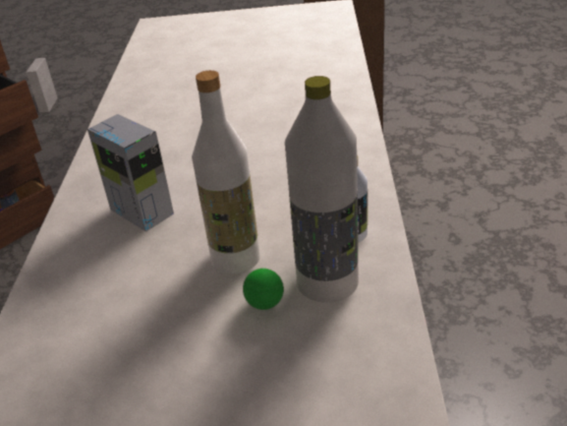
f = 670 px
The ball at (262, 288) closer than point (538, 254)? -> Yes
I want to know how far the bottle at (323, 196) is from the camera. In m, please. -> 0.815 m
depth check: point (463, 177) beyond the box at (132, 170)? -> Yes
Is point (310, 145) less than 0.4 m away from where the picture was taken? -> No
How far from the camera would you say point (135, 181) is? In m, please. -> 1.025 m
